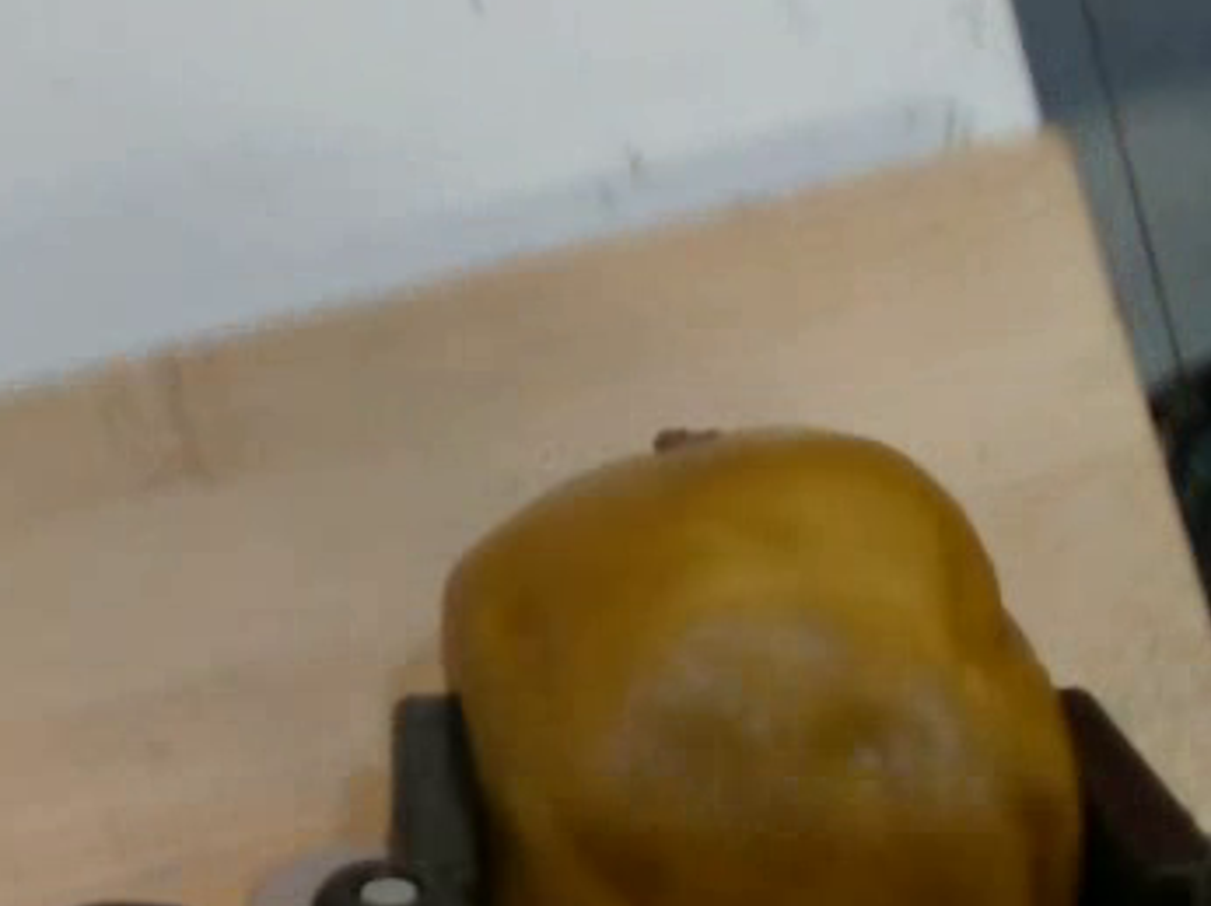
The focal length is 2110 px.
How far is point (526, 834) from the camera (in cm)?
16.5
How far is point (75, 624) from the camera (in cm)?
29.0
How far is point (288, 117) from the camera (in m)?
0.320
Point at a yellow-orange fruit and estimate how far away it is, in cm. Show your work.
Position in the image: (771, 778)
Endpoints: (488, 807), (1074, 766)
Size in the image = sqrt((1074 - 488)**2 + (807 - 766)**2) = 587 px
Physical size ~ 4.5 cm
Distance from the camera = focal length * physical size / size in the image = 2110 * 4.5 / 587 = 16.2 cm
